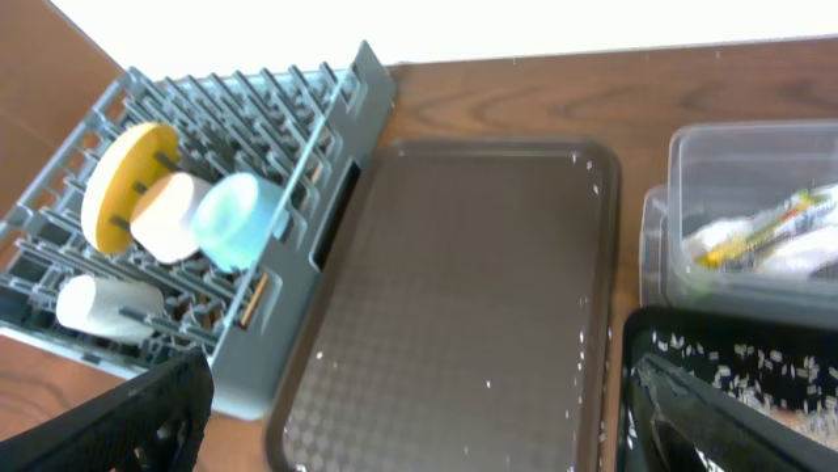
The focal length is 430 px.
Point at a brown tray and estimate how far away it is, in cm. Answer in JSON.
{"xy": [443, 379], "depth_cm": 39.8}
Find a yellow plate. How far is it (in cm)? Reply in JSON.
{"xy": [128, 165], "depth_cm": 50.7}
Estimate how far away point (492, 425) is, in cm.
36.5
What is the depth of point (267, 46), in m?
0.71
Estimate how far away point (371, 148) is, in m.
0.57
